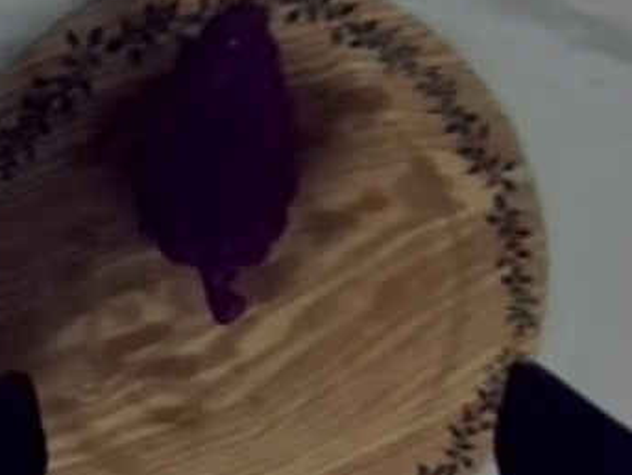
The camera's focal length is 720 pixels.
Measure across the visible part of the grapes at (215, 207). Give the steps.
Physical size ≈ 13.2 cm
Opposite edges: (215, 17), (215, 320)
Size in pixels = 320 - 17 = 303 px
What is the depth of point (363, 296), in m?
0.344
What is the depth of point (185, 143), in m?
0.271
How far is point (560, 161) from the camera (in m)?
0.369
